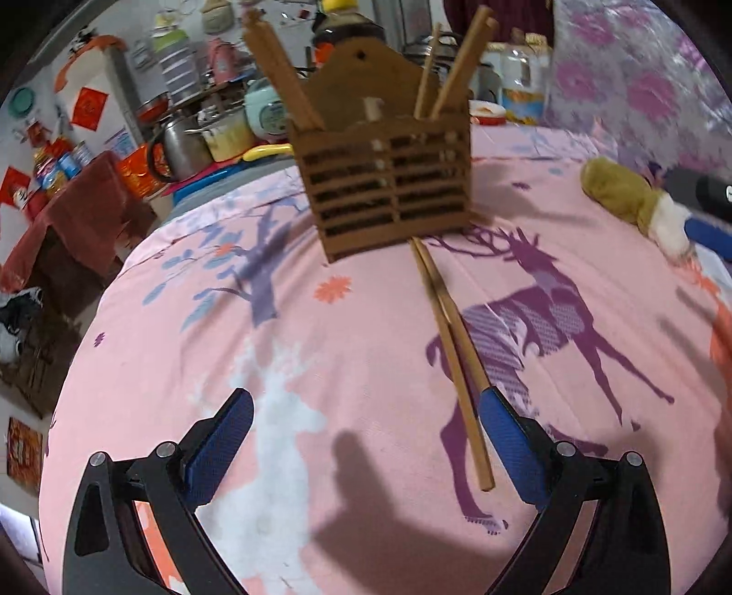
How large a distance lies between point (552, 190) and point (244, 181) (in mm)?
594

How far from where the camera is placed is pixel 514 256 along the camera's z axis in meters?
0.22

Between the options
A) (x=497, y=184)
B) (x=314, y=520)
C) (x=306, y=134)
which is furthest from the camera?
(x=497, y=184)

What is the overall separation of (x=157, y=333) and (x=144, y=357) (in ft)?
0.10

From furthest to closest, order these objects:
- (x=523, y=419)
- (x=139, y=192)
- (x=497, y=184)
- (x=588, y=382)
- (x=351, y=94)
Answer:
(x=139, y=192) > (x=497, y=184) > (x=351, y=94) > (x=588, y=382) > (x=523, y=419)

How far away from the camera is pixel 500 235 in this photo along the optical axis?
240 mm

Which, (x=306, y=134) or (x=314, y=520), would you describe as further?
(x=306, y=134)

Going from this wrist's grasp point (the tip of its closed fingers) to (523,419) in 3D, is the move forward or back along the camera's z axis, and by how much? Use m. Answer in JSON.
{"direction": "back", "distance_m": 0.049}

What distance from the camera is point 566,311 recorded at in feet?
0.57

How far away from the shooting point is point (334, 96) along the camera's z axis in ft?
0.65

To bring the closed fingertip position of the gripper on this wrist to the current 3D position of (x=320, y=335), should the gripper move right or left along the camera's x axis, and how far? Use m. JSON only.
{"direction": "left", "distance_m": 0.032}

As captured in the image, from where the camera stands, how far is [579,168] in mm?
338

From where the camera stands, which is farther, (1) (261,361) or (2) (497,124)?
(2) (497,124)

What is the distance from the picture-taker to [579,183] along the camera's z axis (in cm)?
30.4

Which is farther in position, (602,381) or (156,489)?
(602,381)

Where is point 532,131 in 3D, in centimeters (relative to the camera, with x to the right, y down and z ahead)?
(35.1, -38.5, 43.1)

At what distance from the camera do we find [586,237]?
0.729ft

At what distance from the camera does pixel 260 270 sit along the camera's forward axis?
0.26m

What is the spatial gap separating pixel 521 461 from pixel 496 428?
0.02 metres

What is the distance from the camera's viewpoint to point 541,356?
0.512ft

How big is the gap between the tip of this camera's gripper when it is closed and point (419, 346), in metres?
0.06

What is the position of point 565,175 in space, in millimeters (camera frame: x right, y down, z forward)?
(312, -214, 322)

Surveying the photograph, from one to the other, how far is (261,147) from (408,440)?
692mm

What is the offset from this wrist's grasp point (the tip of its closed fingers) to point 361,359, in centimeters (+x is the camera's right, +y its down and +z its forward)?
(-0.3, -0.4, 4.8)

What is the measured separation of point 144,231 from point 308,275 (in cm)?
212.4

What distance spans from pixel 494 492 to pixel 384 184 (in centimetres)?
22.8

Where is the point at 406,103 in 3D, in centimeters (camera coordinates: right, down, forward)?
(3.7, -19.6, 21.0)
